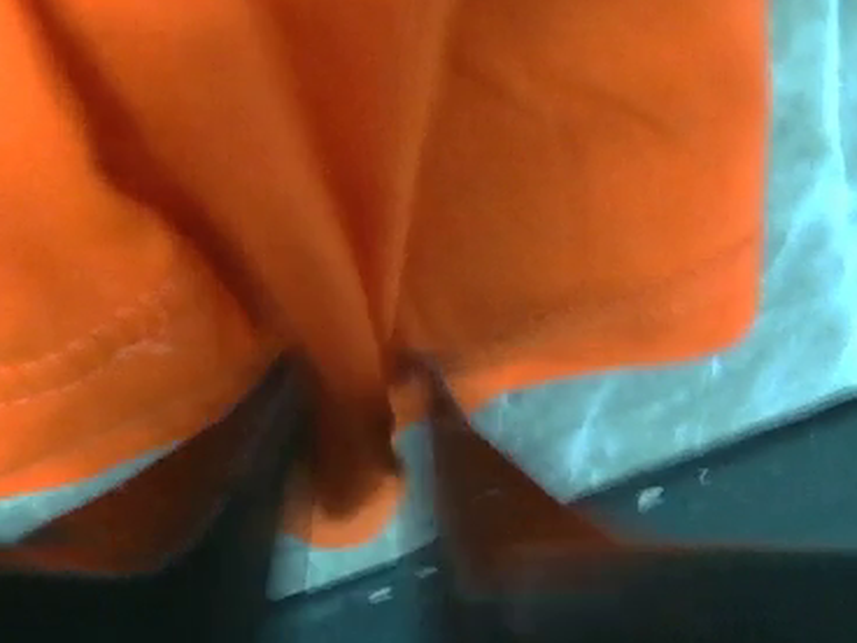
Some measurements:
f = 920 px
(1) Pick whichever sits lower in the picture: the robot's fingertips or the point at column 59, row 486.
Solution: In the picture, the point at column 59, row 486 appears lower than the robot's fingertips.
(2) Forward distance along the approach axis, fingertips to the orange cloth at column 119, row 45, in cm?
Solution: Around 0.8 cm to go.
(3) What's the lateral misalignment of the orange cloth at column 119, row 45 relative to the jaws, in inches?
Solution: 1.1 in to the left or so.
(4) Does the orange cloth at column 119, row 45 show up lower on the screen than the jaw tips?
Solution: No.
